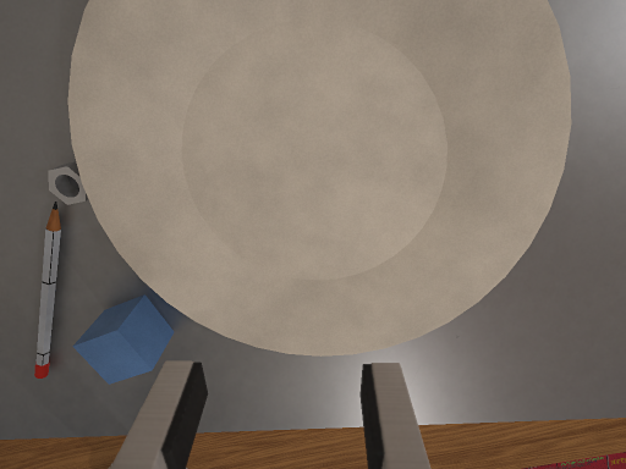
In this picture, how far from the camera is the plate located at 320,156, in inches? 7.3 in.
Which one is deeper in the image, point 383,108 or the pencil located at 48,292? The pencil located at 48,292.
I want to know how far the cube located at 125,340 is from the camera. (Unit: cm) 21.0 cm.
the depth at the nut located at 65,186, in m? 0.201 m.
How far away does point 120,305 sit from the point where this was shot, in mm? 238 mm.
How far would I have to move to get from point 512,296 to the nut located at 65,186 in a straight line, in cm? 25.8 cm.
